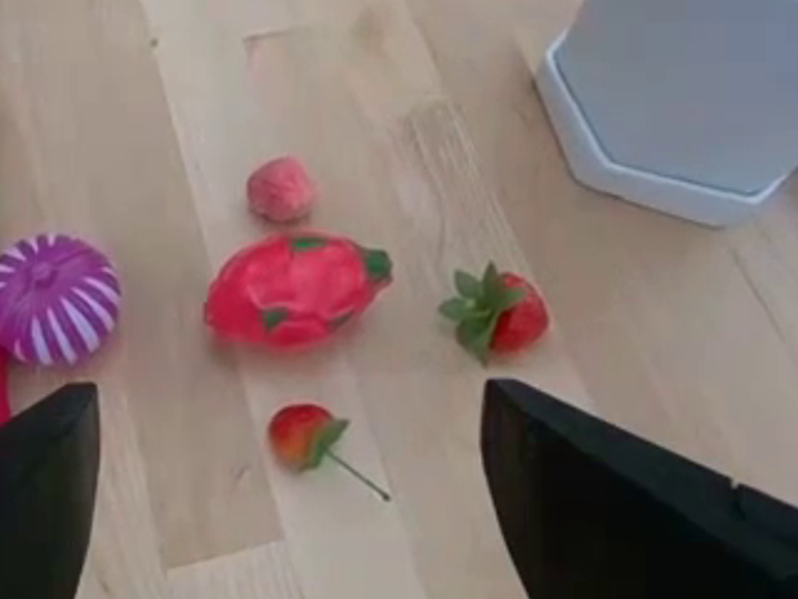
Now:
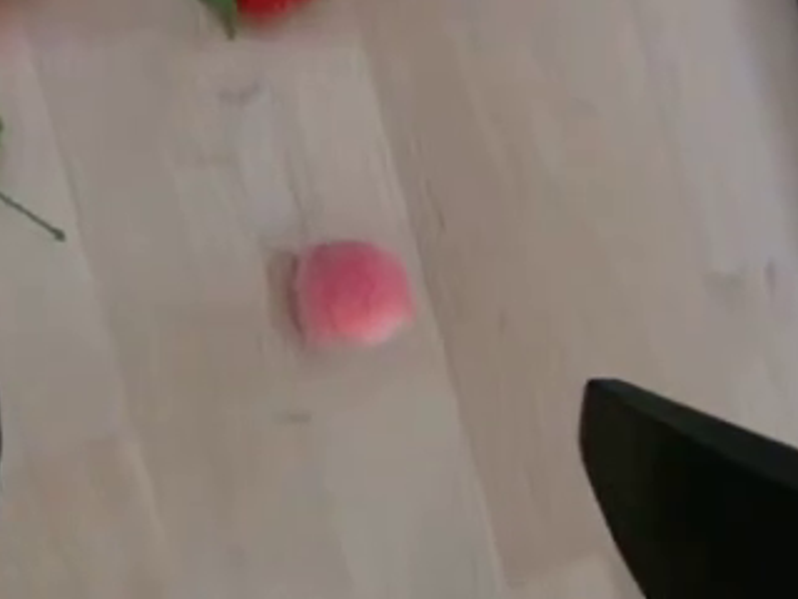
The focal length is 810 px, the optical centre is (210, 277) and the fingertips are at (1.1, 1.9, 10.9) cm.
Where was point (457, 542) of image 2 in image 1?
out of view
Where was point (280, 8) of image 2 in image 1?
[517, 347]
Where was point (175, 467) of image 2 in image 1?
out of view
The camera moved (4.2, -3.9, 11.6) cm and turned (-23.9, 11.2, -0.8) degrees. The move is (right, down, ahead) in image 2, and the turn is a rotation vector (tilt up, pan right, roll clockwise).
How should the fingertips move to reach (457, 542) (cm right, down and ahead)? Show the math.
In image 1: out of view, so can't triangulate
Depth by eye ≈ 23.7 cm
Right of the camera = (x - centre x) * depth / focal length = (457 - 210) * 23.7 / 810 = 7.2 cm
Down from the camera = (y - centre y) * depth / focal length = (542 - 277) * 23.7 / 810 = 7.8 cm
From the fingertips = (right, down, depth) - fingertips = (7.2, 7.8, 23.7) - (1.1, 1.9, 10.9) = (6.1, 5.9, 12.8) cm
Between the fingers? no
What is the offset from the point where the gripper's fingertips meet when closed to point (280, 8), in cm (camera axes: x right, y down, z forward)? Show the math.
In image 1: (517, 347)
Lens distortion: small
With the camera's turn undone = (517, 347) rotated by (23.9, -11.2, 0.8) degrees = (357, 7)
Disparity in x = 357 - 280 = 77 px
Pixels from centre = 357 - 210 = 147 px
Depth = (focal length * move right - pixels from centre * move ahead) / disparity = (810 * 4.2 - 147 * 11.6) / 77 = (3402 - 1705.2) / 77 = 1696.8 / 77 = 22.0 cm
Right of the camera = (x - centre x) * depth / focal length = (280 - 210) * 22.0 / 810 = 1.9 cm
Down from the camera = (y - centre y) * depth / focal length = (8 - 277) * 22.0 / 810 = -7.3 cm
From the fingertips = (right, down, depth) - fingertips = (1.9, -7.3, 22.0) - (1.1, 1.9, 10.9) = (0.8, -9.2, 11.1) cm
Between the fingers? no
